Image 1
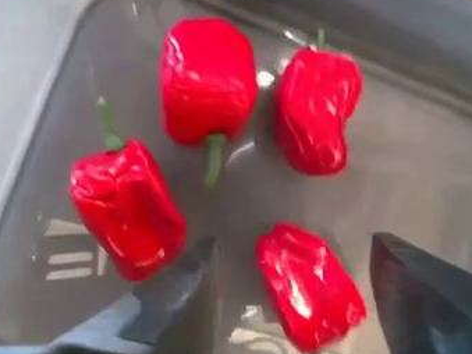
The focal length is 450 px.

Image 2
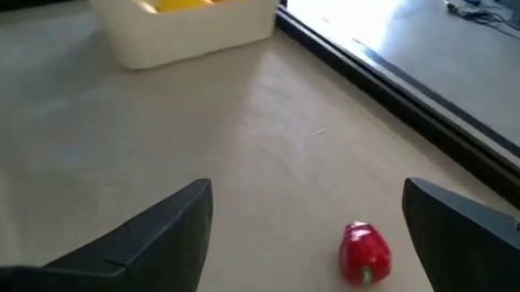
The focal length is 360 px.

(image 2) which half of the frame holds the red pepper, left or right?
Right.
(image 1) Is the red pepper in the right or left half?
Left.
